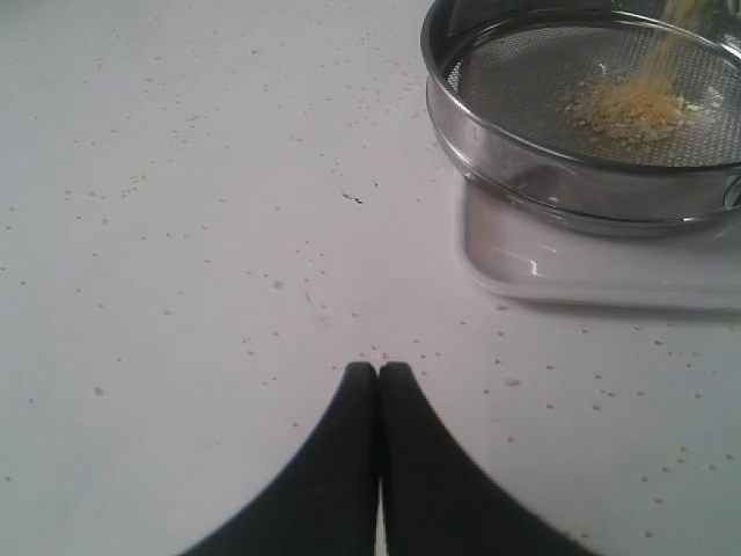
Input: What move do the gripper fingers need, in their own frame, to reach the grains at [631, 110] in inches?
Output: right by 5.4 inches, up by 1.4 inches, forward by 8.2 inches
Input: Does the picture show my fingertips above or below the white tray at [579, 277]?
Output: below
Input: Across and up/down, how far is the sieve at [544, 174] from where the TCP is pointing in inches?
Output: right by 3.0 inches, up by 0.6 inches
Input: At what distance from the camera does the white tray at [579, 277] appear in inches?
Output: 10.7 inches
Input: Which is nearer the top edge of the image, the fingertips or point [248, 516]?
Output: the fingertips
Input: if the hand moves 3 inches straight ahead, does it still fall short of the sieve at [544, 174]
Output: yes
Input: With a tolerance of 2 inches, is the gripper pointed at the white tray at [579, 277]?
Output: no
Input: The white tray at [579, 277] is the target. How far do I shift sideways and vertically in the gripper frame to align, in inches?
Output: right by 3.9 inches, down by 1.4 inches
